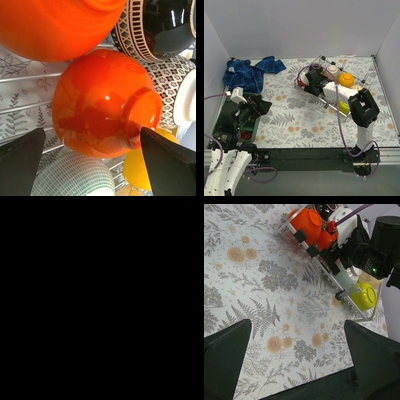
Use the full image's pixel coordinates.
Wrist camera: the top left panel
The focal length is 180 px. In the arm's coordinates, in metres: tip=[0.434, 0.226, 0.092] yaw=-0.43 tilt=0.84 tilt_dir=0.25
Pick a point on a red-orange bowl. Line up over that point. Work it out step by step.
Red-orange bowl: at (102, 106)
Going straight down, the gripper lands at: (91, 130)
Gap right in the image ~ 0.000 m
Gap up in the image ~ 0.025 m
Image right, in the arm's axes = (cos(yaw), sin(yaw)) = (cos(-0.43), sin(-0.43)) = (0.909, -0.417)
Image up, in the arm's axes = (-sin(yaw), cos(yaw)) = (0.417, 0.909)
Move = gap right * image right + gap up * image up = 0.000 * (0.909, -0.417) + 0.025 * (0.417, 0.909) = (0.010, 0.023) m
Goal = tip + move = (0.434, 0.226) + (0.010, 0.023) = (0.444, 0.249) m
Distance to move = sqrt(0.010**2 + 0.023**2) = 0.025 m
Lined up before moving (within 0.02 m)? 0.025 >= 0.02, so no
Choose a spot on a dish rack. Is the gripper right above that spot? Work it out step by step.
Dish rack: at (13, 80)
Going straight down, the gripper lands at: (91, 130)
Gap right in the image ~ -0.035 m
Gap up in the image ~ 0.036 m
Image right, in the arm's axes = (cos(yaw), sin(yaw)) = (cos(-0.43), sin(-0.43)) = (0.909, -0.417)
Image up, in the arm's axes = (-sin(yaw), cos(yaw)) = (0.417, 0.909)
Move = gap right * image right + gap up * image up = -0.035 * (0.909, -0.417) + 0.036 * (0.417, 0.909) = (-0.017, 0.047) m
Goal = tip + move = (0.434, 0.226) + (-0.017, 0.047) = (0.417, 0.273) m
Distance to move = sqrt((-0.017)**2 + 0.047**2) = 0.050 m
Lined up (within 0.02 m)? 0.050 >= 0.02, so no
